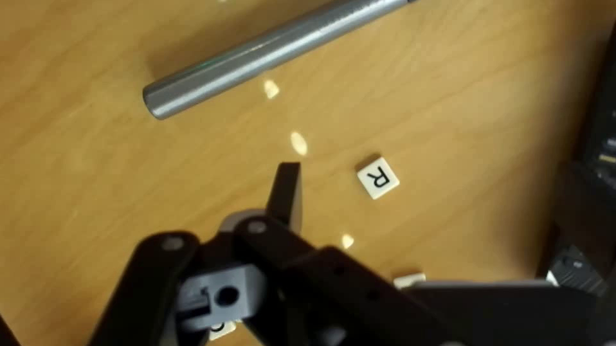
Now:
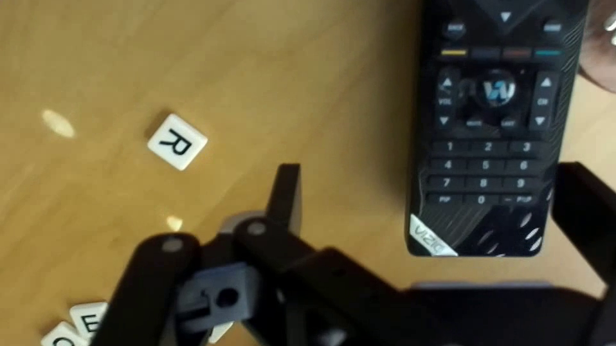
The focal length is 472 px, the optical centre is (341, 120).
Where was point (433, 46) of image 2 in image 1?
[594, 152]
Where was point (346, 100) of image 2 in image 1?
[508, 179]
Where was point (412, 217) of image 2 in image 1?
[548, 274]
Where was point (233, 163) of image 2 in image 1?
[410, 205]
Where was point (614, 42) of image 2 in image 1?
out of view
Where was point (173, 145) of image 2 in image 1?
[376, 178]
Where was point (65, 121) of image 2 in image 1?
[304, 143]
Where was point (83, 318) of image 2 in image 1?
hidden
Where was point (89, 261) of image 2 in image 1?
hidden
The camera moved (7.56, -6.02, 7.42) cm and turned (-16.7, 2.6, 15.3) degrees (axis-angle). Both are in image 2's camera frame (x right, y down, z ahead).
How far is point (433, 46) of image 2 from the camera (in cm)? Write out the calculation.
In image 1: (594, 152)
Lens distortion: small
Without the rotation = (594, 152) rotated by (16.7, -2.6, -15.3) degrees = (558, -53)
Parallax in x = 558 - 433 = 125 px
Pixels from centre = 558 - 341 = 217 px
Depth = (focal length * move right - pixels from centre * move ahead) / parallax = (472 * 7.56 - 217 * 7.42) / 125 = (3568.32 - 1610.14) / 125 = 1958.18 / 125 = 15.7 cm
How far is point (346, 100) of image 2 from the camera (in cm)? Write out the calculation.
In image 1: (508, 179)
Lens distortion: small
Without the rotation = (508, 179) rotated by (16.7, -2.6, -15.3) degrees = (479, -2)
Parallax in x = 479 - 346 = 133 px
Pixels from centre = 479 - 341 = 138 px
Depth = (focal length * move right - pixels from centre * move ahead) / parallax = (472 * 7.56 - 138 * 7.42) / 133 = (3568.32 - 1023.96) / 133 = 2544.36 / 133 = 19.1 cm
